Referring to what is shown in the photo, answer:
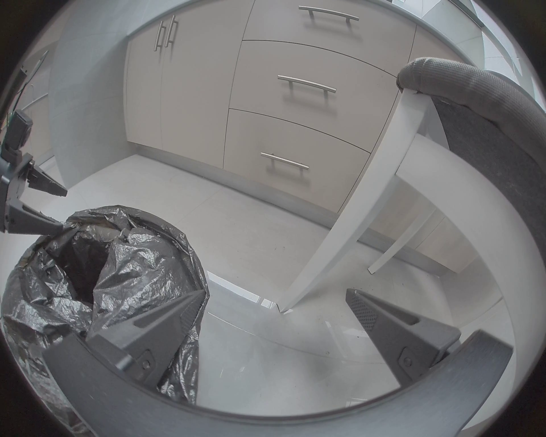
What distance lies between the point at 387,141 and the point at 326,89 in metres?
0.307

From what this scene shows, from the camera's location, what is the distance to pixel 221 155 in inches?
19.71

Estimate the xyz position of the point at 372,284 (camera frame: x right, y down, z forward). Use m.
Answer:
(0.345, 0.228, 0.429)

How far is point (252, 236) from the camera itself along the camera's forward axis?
47.4cm

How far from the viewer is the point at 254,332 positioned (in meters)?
0.267

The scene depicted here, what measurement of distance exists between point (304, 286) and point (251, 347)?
0.600 feet

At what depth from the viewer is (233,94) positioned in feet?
1.181

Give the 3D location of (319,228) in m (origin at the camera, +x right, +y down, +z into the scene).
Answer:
(0.186, 0.041, 0.584)

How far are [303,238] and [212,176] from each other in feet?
1.620

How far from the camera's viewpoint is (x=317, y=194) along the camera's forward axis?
1.555 ft

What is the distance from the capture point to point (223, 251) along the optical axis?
40.4 cm

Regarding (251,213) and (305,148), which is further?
(251,213)

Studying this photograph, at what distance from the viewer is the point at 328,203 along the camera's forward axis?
1.577 ft

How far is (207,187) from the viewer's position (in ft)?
2.016

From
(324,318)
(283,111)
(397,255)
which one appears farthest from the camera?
(397,255)

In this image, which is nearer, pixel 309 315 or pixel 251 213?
pixel 309 315

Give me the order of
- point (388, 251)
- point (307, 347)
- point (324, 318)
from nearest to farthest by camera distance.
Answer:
point (307, 347) < point (324, 318) < point (388, 251)

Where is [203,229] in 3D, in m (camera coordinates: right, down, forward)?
(-0.224, 0.034, 0.442)

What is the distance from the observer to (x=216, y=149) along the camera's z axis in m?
0.493

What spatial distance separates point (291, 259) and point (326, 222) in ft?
0.816

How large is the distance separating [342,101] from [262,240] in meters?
0.461

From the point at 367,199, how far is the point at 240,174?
0.477 meters
